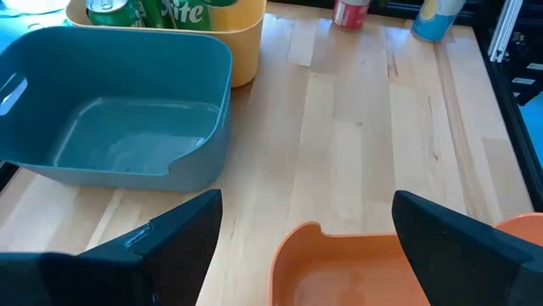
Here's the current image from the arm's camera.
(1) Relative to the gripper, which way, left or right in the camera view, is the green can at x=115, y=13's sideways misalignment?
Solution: Left.
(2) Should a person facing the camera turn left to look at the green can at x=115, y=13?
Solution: No.
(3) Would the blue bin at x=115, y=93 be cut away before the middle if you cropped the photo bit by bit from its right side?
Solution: No.
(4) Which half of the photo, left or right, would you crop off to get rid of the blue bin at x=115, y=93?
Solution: Left.
